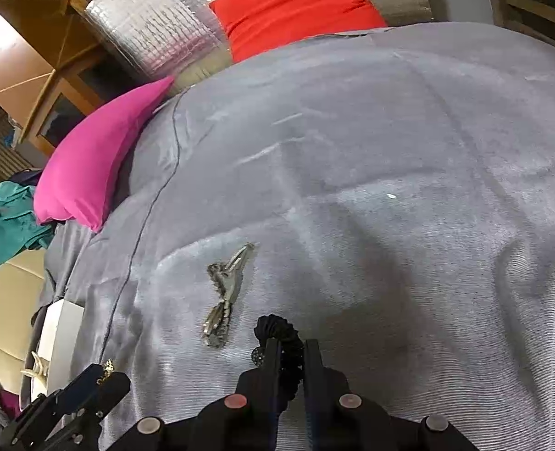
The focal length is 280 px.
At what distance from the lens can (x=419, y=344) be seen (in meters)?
0.119

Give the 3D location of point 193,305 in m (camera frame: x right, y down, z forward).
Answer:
(-0.074, 0.068, 0.232)

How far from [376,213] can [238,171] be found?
191mm

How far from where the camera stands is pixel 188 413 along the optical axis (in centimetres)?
16.6

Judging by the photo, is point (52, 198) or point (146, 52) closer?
point (52, 198)

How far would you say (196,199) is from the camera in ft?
1.145

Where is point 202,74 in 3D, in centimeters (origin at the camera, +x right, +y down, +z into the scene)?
(-26.7, -55.0, 87.8)

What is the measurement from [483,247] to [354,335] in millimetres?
94

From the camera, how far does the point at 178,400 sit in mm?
179

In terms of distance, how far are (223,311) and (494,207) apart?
0.671 ft

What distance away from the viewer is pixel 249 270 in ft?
0.709

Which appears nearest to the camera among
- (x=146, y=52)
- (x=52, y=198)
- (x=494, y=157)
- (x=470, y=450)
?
(x=470, y=450)

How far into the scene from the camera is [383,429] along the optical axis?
0.175ft

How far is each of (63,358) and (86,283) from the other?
0.523 ft

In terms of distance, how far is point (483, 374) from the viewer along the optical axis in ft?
0.296

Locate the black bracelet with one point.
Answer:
(289, 336)

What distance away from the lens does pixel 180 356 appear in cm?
20.5

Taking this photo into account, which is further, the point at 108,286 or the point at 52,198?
the point at 52,198
